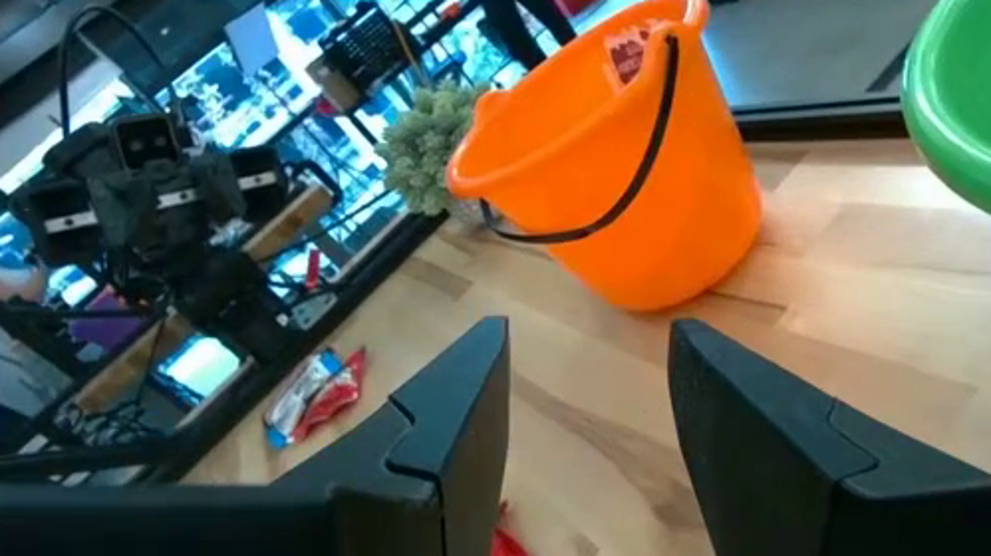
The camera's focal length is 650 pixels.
Please find the distance between the orange pail and the gripper's fingertips. Report lengths in centimetres. Format: JSON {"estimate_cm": 19.5}
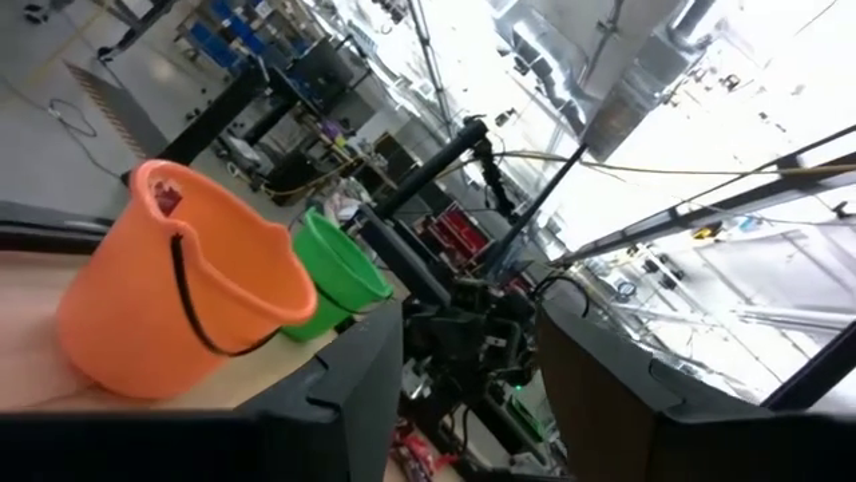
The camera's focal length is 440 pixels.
Please find the distance between the orange pail and the gripper's fingertips. Report lengths in centimetres. Format: JSON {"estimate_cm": 22.2}
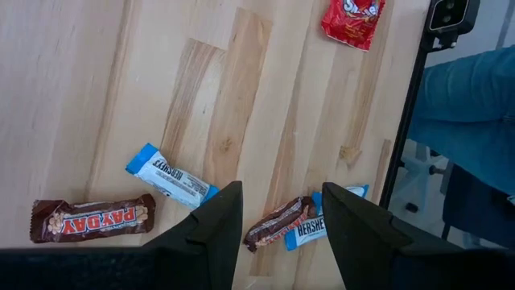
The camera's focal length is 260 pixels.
Please find the distance between the red packet and the gripper's fingertips. Report lengths in centimetres. Format: JSON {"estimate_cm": 27.8}
